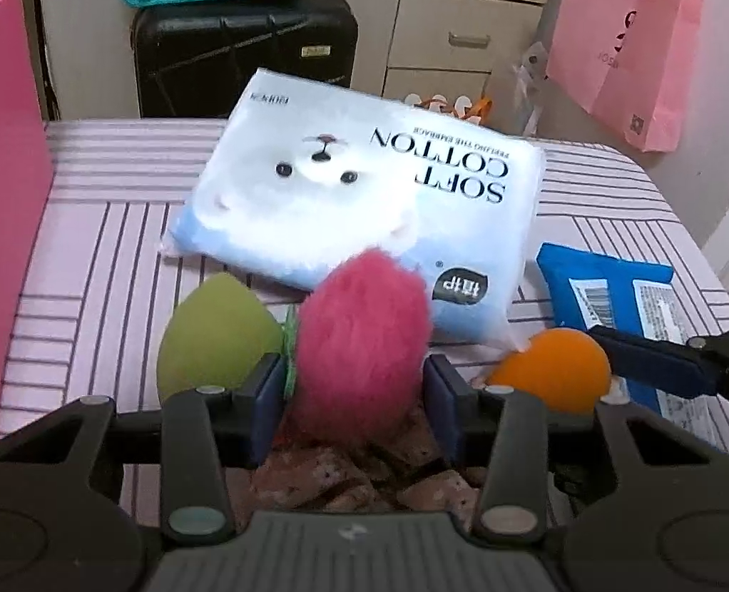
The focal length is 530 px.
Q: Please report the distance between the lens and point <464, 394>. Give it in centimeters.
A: 11.3
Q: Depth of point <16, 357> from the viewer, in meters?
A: 0.176
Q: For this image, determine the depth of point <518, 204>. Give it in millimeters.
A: 200
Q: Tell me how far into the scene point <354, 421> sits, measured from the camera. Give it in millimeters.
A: 135
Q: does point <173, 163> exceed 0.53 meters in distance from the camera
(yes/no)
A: No.
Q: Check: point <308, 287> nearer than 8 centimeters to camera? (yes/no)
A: No.
